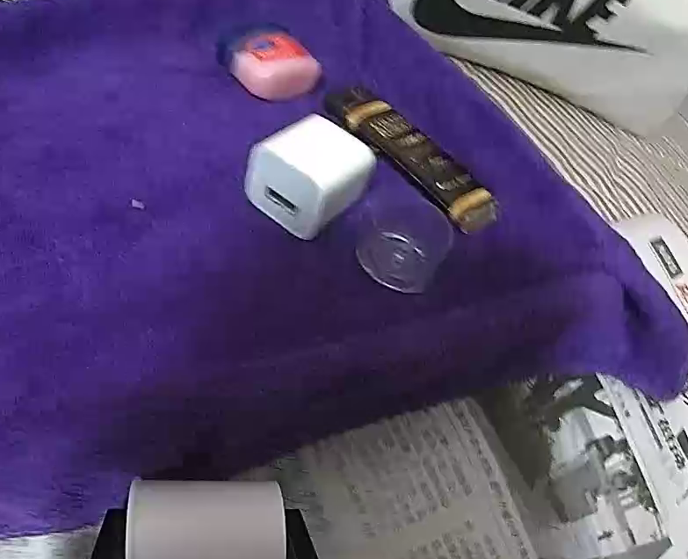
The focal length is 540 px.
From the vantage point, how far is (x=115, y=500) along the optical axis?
0.100 m

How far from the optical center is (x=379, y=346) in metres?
0.116

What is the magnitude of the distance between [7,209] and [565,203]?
0.188m

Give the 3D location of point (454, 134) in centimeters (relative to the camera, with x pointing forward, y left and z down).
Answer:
(21.1, -4.6, -5.9)

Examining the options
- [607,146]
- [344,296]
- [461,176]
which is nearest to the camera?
[344,296]

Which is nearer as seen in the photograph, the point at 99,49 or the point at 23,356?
the point at 23,356

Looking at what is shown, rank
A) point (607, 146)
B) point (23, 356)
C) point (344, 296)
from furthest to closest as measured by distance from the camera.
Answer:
point (607, 146) → point (344, 296) → point (23, 356)

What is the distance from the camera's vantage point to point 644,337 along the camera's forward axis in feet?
0.551

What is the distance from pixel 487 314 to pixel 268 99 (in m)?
0.133

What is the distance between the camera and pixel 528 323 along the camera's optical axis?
0.448 ft

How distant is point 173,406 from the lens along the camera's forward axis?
95 mm

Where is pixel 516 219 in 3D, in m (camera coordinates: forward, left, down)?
(0.194, -0.065, -0.024)

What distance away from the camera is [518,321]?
135mm

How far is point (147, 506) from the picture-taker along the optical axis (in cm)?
9.0

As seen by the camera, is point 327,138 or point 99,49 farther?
point 99,49

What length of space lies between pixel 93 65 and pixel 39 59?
2.5 cm

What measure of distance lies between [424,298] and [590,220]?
66 mm

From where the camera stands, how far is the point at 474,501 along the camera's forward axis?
0.462 feet

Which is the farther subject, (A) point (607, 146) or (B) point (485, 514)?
(A) point (607, 146)

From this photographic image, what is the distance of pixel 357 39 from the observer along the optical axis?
240mm

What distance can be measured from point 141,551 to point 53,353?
0.218 ft

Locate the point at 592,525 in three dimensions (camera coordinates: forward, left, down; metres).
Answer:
(0.148, -0.084, 0.071)

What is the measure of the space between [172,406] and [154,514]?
21mm
